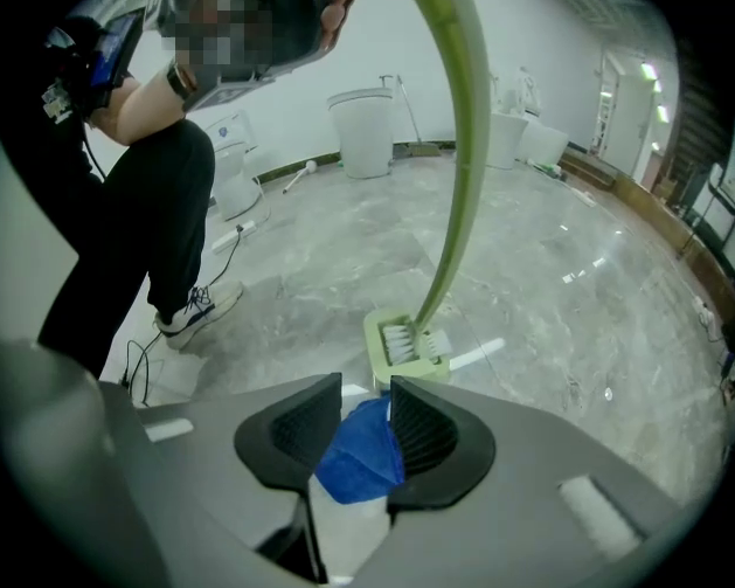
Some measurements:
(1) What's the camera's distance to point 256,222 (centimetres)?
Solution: ~78.5 centimetres.
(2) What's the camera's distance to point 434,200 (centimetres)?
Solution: ~65.0 centimetres.
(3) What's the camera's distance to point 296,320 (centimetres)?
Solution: ~37.9 centimetres.
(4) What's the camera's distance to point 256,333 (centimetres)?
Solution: ~37.0 centimetres.
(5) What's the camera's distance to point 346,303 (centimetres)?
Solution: ~38.9 centimetres.
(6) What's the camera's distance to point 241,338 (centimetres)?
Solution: ~36.8 centimetres.
